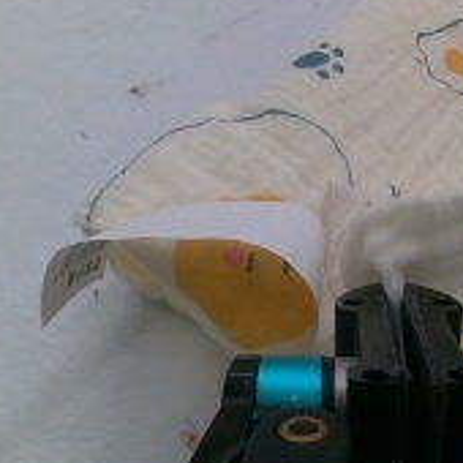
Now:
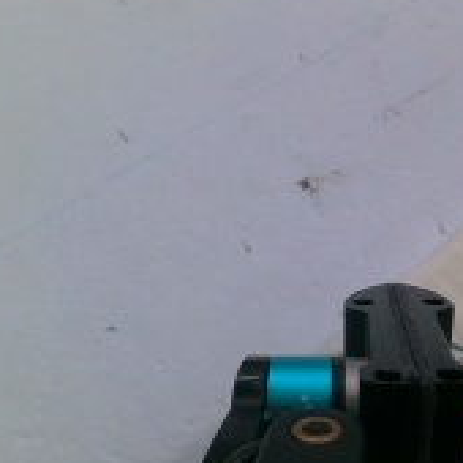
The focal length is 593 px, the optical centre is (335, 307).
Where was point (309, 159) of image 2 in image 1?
[140, 74]
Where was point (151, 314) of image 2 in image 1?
[4, 183]
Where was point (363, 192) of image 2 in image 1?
[181, 91]
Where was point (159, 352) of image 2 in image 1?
[8, 206]
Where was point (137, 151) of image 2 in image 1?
[1, 80]
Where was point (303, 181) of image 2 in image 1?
[133, 88]
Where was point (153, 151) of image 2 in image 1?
[14, 79]
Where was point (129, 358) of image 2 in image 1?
out of view
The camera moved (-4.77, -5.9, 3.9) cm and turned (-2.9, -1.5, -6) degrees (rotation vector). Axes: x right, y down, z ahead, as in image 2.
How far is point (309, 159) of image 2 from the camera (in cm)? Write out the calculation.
In image 1: (140, 74)
Lens distortion: small
Without the rotation = (140, 74) rotated by (2.9, 1.5, 6) degrees = (180, 22)
Parallax in y = 22 - 159 = -137 px
Pixels from centre = 22 - 307 = -285 px
Depth = (focal length × move down - pixels from centre × move ahead) / parallax = (593 × (-5.9) - (-285) × 3.9) / (-137) = (-3498.7 - (-1111.5)) / (-137) = -2387.2 / (-137) = 17.4 cm
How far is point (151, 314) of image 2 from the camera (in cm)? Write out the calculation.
In image 1: (4, 183)
Lens distortion: small
Without the rotation = (4, 183) rotated by (2.9, 1.5, 6) degrees = (36, 120)
Parallax in y = 120 - 314 = -194 px
Pixels from centre = 120 - 307 = -187 px
Depth = (focal length × move down - pixels from centre × move ahead) / parallax = (593 × (-5.9) - (-187) × 3.9) / (-194) = (-3498.7 - (-729.3)) / (-194) = -2769.4 / (-194) = 14.3 cm
